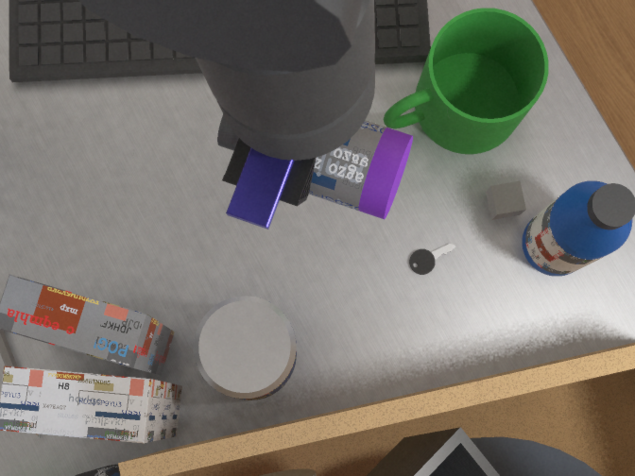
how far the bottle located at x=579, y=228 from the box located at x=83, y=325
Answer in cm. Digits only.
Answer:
35.1
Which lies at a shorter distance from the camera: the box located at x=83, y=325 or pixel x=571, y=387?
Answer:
box located at x=83, y=325
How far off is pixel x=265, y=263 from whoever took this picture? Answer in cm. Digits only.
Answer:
86.7
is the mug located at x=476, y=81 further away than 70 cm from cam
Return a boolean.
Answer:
True
